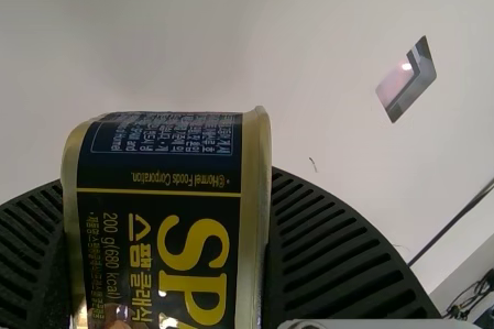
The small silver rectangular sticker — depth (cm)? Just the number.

33.9

